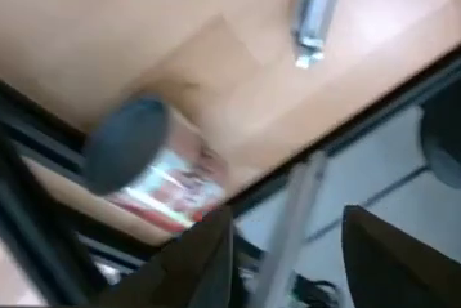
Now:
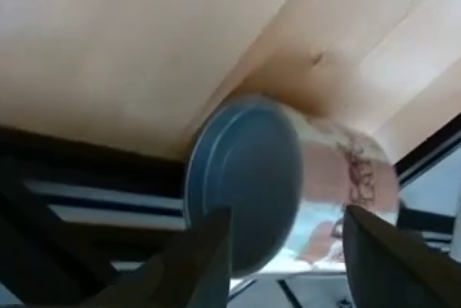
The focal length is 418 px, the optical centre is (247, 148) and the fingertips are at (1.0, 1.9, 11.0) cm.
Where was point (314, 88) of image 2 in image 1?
[188, 106]
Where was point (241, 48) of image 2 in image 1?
[143, 67]
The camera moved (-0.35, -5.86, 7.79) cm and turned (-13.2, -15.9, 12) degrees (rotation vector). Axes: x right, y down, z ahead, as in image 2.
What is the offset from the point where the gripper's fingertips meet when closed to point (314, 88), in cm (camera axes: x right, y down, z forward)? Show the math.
Same point in image 1: (188, 106)
Lens distortion: small
Corrected for the turn = (188, 106) rotated by (13.2, 15.9, -12) degrees = (286, 7)
Shift in y = 7 - 88 = -81 px
Pixels from centre = 7 - 148 = -141 px
Depth = (focal length · move down - pixels from centre · move ahead) / shift = (418 · (-5.86) - (-141) · 7.79) / (-81) = (-2449.48 - (-1098.39)) / (-81) = -1351.09 / (-81) = 16.7 cm
Right of the camera = (x - centre x) · depth / focal length = (314 - 247) · 16.7 / 418 = 2.7 cm
Down from the camera = (y - centre y) · depth / focal length = (88 - 148) · 16.7 / 418 = -2.4 cm
From the fingertips = (right, down, depth) - fingertips = (2.7, -2.4, 16.7) - (1.0, 1.9, 11.0) = (1.7, -4.3, 5.7) cm
Is that point where the fingertips would close? no
